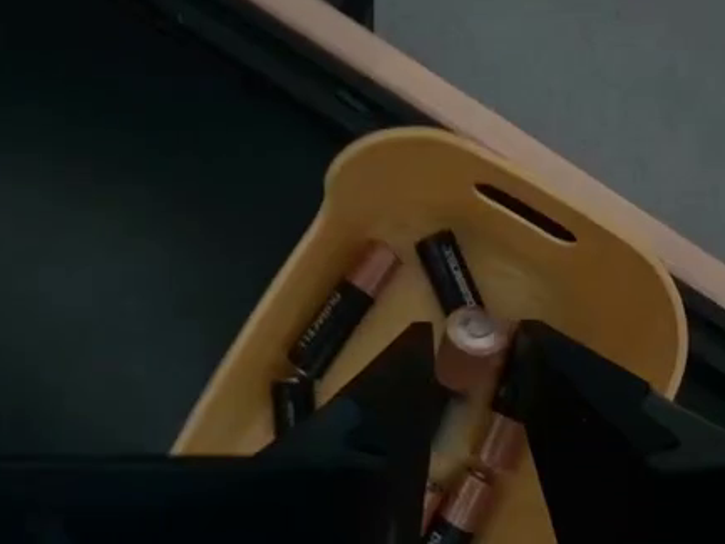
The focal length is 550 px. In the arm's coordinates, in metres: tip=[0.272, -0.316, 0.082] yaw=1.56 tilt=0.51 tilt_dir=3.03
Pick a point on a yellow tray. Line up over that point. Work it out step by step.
Yellow tray: at (586, 285)
Spot straight below the gripper: (434, 334)
Error right in the image ~ 0.042 m
Error up in the image ~ 0.014 m
Image right, in the arm's axes = (cos(yaw), sin(yaw)) = (cos(1.56), sin(1.56)) = (0.011, 1.000)
Image up, in the arm's axes = (-sin(yaw), cos(yaw)) = (-1.000, 0.011)
Move = error right * image right + error up * image up = 0.042 * (0.011, 1.000) + 0.014 * (-1.000, 0.011) = (-0.014, 0.042) m
Goal = tip + move = (0.272, -0.316) + (-0.014, 0.042) = (0.258, -0.274) m
Length of the move = sqrt((-0.014)**2 + 0.042**2) = 0.044 m
Lined up before moving (within 0.02 m)? 0.044 >= 0.02, so no
